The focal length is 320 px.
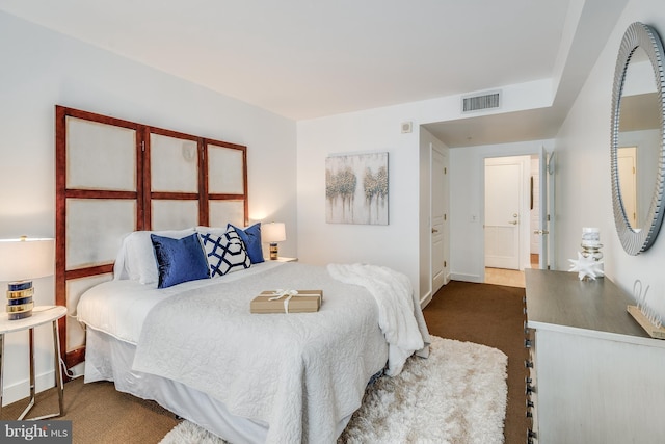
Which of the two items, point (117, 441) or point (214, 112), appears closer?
point (117, 441)

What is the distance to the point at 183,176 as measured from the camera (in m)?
3.14

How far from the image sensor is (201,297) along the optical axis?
2059 millimetres

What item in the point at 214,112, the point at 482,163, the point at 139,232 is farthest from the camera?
the point at 482,163

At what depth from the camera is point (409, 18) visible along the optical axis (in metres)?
2.16

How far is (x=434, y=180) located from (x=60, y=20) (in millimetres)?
4138

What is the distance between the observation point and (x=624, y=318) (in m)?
1.22

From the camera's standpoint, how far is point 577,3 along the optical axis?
5.87 feet

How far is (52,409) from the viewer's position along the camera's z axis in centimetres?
207

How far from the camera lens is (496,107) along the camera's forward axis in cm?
340

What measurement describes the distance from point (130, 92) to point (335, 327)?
264 centimetres

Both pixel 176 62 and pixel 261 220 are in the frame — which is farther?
pixel 261 220

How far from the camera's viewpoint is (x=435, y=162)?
466 cm

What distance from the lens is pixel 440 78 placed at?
10.4 feet

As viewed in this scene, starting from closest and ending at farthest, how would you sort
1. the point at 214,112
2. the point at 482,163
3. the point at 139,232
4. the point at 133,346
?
the point at 133,346 → the point at 139,232 → the point at 214,112 → the point at 482,163

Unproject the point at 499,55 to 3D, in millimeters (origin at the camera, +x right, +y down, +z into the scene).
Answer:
(1393, -1388, 2691)

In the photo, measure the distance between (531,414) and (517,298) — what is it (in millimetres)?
3291

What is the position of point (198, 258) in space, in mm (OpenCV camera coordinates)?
(-1070, 291, 2582)

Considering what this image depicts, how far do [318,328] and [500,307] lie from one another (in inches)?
131

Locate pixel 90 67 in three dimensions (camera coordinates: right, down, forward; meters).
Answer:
(-1.89, -1.21, 2.52)

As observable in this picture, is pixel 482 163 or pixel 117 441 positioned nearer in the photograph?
pixel 117 441

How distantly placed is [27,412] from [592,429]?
2985 millimetres

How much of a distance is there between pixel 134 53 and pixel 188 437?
285cm
